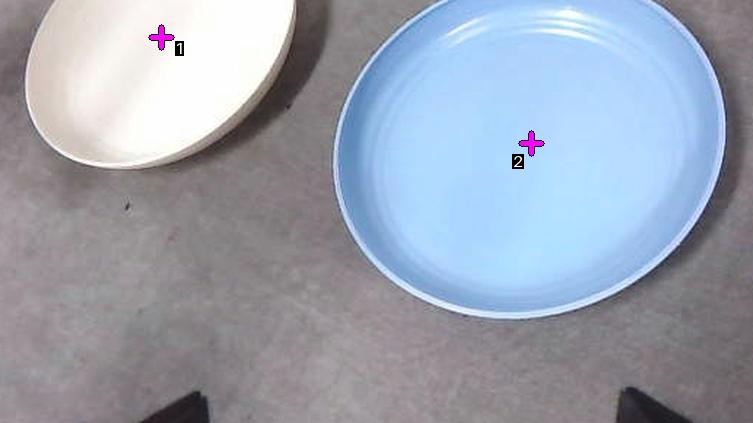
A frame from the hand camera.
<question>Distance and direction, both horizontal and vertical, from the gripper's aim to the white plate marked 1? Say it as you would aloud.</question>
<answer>seven inches to the left, then two inches up</answer>
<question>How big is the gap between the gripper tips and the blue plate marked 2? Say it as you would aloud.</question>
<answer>ten inches</answer>
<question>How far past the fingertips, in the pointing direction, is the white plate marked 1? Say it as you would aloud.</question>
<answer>fifteen inches</answer>
